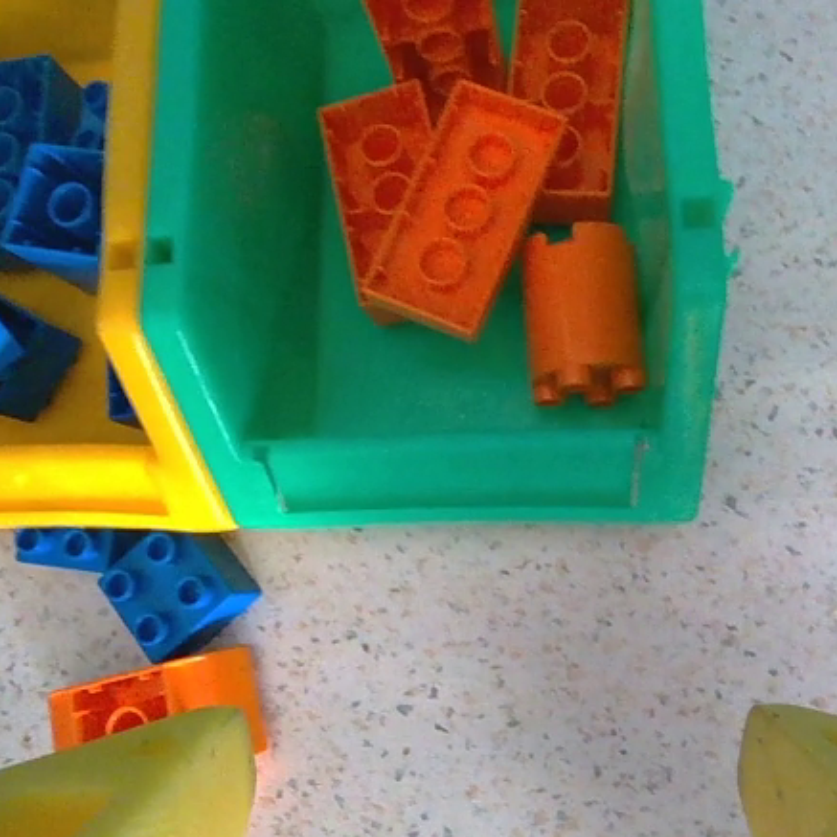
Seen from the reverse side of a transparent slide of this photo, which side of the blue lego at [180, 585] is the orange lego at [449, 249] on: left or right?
left
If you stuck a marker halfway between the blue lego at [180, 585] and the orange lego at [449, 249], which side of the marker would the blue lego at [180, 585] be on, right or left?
left
